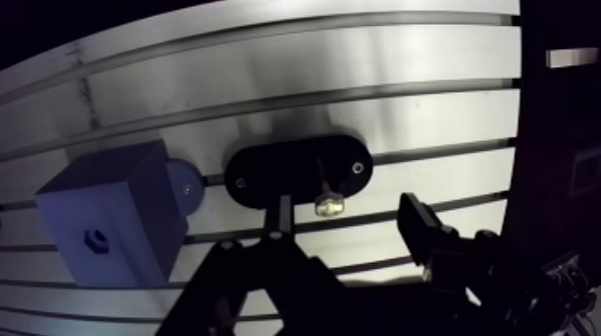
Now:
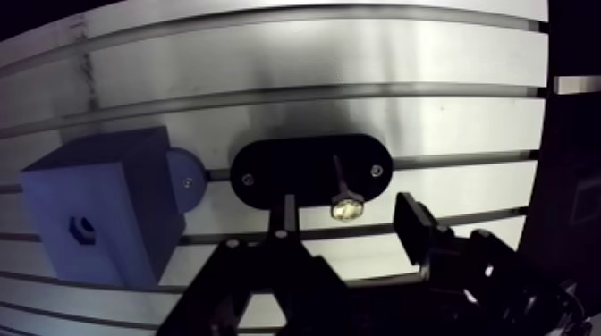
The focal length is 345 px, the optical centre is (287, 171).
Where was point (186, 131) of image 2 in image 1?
[182, 143]
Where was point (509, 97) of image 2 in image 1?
[483, 90]
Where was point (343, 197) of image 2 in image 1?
[325, 197]
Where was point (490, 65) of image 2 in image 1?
[463, 62]
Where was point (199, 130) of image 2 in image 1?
[194, 141]
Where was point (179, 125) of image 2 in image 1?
[175, 137]
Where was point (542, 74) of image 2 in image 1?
[515, 66]
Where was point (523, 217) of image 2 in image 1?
[505, 201]
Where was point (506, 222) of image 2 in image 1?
[489, 206]
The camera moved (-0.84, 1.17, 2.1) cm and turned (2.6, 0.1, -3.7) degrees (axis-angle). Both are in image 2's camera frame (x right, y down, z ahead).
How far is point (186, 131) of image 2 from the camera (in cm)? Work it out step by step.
In image 1: (182, 143)
Lens distortion: small
With the camera's turn undone = (182, 143) rotated by (-2.6, -0.1, 3.7) degrees = (183, 152)
Parallax in y = 152 - 131 = 21 px
Pixels from centre = 152 - 171 = -19 px
Depth = (focal length * move down - pixels from centre * move ahead) / parallax = (345 * 1.17 - (-19) * 2.1) / 21 = (403.65 - (-39.9)) / 21 = 443.55 / 21 = 21.1 cm
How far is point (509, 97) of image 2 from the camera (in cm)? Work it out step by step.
In image 1: (483, 90)
Lens distortion: too large to triangulate
Depth by eye ≈ 20.4 cm
